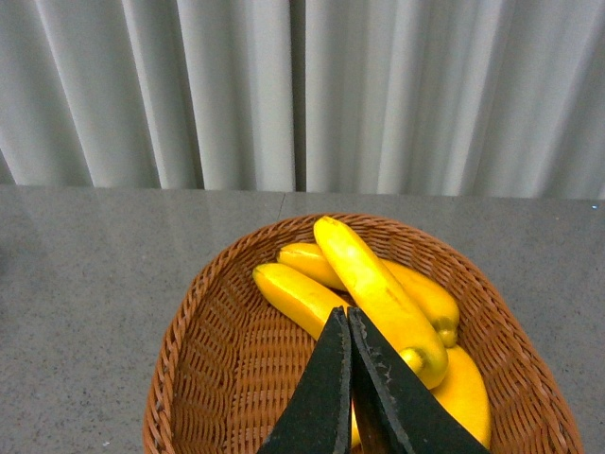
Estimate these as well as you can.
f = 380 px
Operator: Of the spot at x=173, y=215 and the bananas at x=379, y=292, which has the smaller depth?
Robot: The bananas at x=379, y=292 is the nearer one.
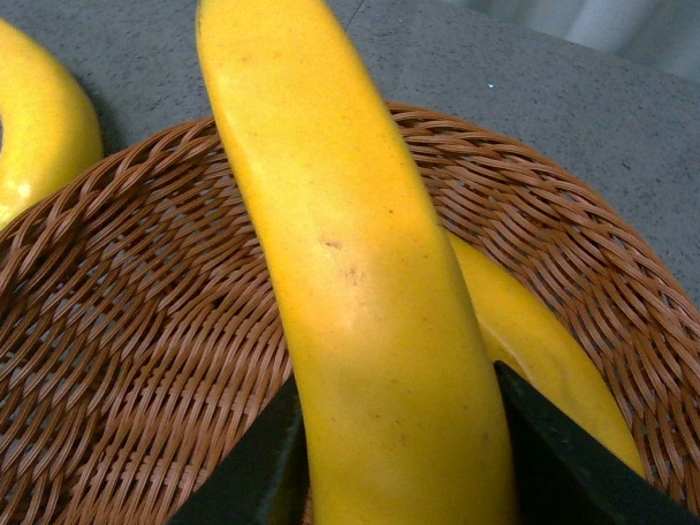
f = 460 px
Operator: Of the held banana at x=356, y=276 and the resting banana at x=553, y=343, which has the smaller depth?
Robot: The held banana is the nearer one.
